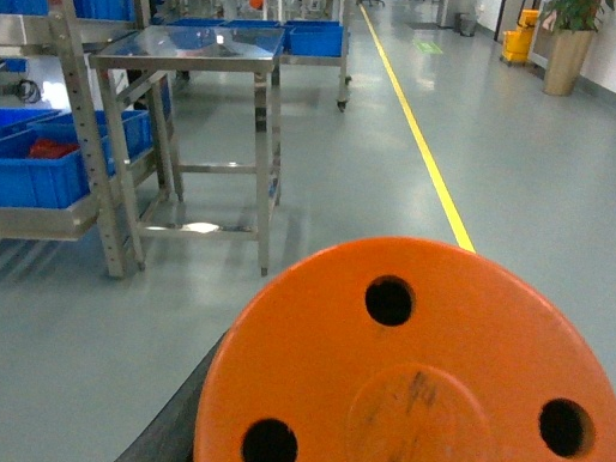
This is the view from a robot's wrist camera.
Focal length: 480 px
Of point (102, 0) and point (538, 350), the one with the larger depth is point (102, 0).
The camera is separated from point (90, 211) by 156.4 cm.
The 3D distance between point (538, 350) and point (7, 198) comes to 170.2 cm.
